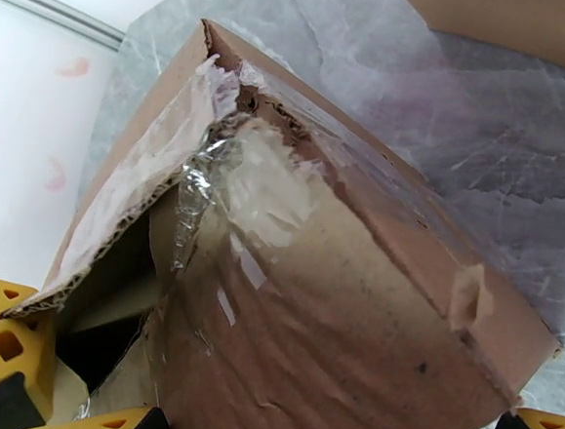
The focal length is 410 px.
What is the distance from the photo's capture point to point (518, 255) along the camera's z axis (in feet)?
0.62

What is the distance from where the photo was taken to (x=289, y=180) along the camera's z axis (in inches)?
2.97

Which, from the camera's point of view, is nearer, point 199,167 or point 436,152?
point 199,167

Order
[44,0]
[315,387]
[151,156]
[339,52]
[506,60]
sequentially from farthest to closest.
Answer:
[44,0] > [339,52] > [506,60] > [151,156] > [315,387]

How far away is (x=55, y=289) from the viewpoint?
0.322ft

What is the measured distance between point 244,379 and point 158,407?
0.03 m

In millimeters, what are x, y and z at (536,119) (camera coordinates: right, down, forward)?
(140, -55, 194)

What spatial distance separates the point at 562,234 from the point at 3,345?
0.810ft

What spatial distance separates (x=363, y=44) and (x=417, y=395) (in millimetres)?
277

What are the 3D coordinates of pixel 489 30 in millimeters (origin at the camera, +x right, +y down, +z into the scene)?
(118, -110, 201)

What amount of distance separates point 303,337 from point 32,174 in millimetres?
676

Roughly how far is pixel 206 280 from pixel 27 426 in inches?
3.51

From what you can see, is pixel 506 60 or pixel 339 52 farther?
pixel 339 52

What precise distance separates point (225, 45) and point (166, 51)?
1.481ft

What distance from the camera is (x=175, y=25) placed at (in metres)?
0.50

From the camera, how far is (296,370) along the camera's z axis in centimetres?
7.1

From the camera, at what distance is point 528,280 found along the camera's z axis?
0.595 feet

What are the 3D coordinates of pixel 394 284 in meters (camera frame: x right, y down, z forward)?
(0.018, 0.011, 0.063)

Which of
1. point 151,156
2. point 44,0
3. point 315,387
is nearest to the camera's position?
point 315,387

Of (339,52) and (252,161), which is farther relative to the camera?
(339,52)

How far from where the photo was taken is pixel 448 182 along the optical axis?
22.2 cm

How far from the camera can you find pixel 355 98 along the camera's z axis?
27.8 centimetres

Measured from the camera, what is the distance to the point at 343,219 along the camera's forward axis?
0.227 ft
